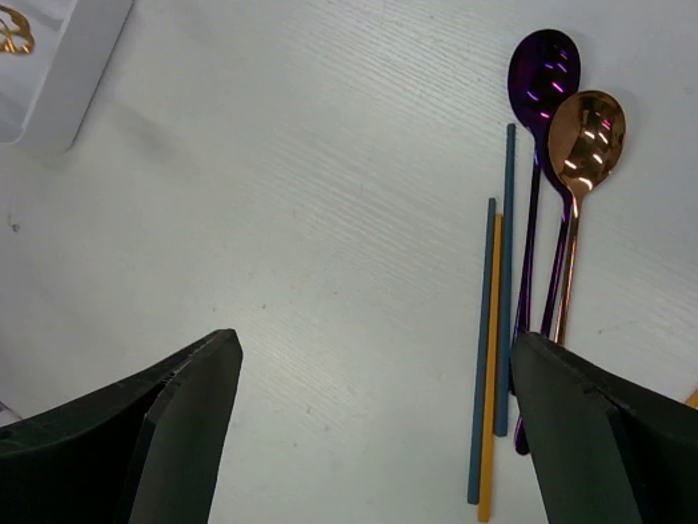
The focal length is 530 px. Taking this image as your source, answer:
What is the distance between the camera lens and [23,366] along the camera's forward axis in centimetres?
43.5

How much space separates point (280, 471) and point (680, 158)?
0.314 m

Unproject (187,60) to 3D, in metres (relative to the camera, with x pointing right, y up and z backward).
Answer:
(-0.115, 0.143, -0.378)

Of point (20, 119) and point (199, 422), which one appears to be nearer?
point (199, 422)

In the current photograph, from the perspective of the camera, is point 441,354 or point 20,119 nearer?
point 441,354

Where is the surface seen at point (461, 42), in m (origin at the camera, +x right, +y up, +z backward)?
(0.068, 0.133, -0.315)

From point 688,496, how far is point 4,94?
51.7cm

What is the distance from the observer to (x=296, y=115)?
351 mm

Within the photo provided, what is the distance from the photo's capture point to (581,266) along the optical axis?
0.294 meters

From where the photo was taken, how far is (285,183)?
13.95 inches

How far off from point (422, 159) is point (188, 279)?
18.6 cm

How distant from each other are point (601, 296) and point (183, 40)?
328 millimetres

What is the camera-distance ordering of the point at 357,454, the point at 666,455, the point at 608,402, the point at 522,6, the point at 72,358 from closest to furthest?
the point at 666,455 < the point at 608,402 < the point at 522,6 < the point at 357,454 < the point at 72,358

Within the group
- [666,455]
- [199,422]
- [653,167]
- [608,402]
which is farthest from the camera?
[653,167]

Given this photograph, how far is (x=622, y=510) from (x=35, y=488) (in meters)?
0.082

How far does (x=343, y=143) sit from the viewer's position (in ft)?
1.117

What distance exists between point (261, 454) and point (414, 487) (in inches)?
4.27

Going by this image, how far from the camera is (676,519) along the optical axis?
2.50 inches

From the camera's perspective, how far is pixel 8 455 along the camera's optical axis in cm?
6.2

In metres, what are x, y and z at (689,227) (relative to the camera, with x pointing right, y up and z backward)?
(0.186, 0.019, -0.276)

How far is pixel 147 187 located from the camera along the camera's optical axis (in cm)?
39.1

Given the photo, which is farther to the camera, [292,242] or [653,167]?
[292,242]

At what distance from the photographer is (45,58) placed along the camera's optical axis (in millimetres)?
419
